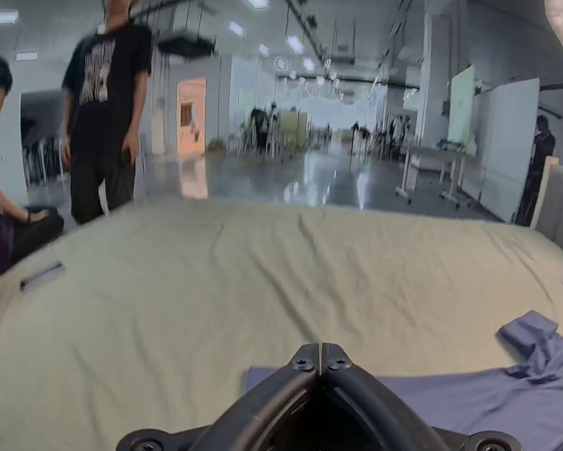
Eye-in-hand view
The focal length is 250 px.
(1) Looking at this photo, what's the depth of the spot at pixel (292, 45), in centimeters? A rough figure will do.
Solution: 617 cm
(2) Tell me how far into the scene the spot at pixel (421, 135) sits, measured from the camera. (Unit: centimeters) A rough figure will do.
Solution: 496 cm
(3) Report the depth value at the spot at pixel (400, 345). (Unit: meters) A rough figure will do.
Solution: 0.35 m
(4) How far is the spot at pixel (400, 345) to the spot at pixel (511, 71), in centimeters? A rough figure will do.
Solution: 839 cm
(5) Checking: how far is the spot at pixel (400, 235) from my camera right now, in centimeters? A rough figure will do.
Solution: 76 cm
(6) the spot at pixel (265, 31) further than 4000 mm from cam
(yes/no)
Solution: yes
